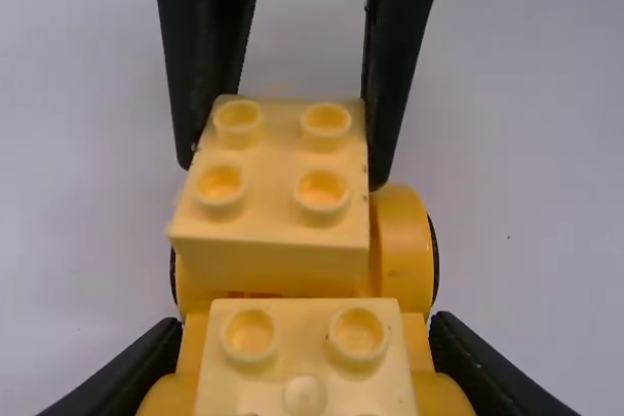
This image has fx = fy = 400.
Prompt: left shift needed to align gripper with the curved yellow block seen at column 401, row 240?
Response: No

Prompt: Work out whether, in its camera frame, the gripper shifts up or down to point straight at the curved yellow block seen at column 401, row 240.
Response: To aim directly at the curved yellow block seen at column 401, row 240, the end effector must shift, in its own camera frame, up.

